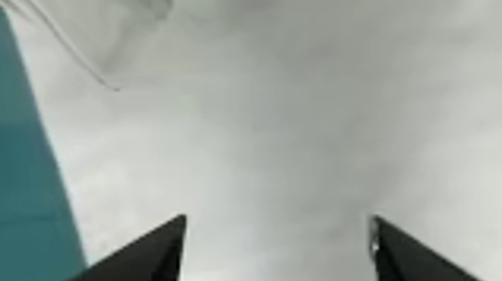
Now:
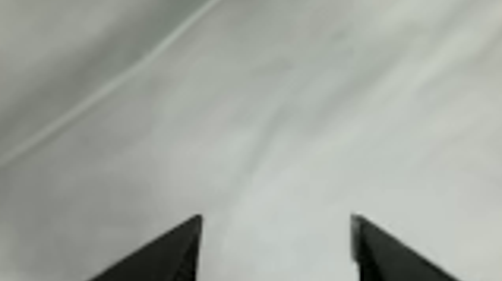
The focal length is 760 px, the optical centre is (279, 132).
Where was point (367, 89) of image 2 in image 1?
out of view
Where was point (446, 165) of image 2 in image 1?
out of view
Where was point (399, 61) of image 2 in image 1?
out of view
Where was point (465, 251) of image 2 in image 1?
out of view
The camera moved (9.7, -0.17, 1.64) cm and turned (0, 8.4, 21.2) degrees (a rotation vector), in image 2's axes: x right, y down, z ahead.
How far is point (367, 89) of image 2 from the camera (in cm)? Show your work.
Match in image 1: out of view, so can't triangulate
Depth ≈ 26.7 cm
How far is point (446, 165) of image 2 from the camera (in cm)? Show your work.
Match in image 1: out of view, so can't triangulate
Depth ≈ 29.2 cm
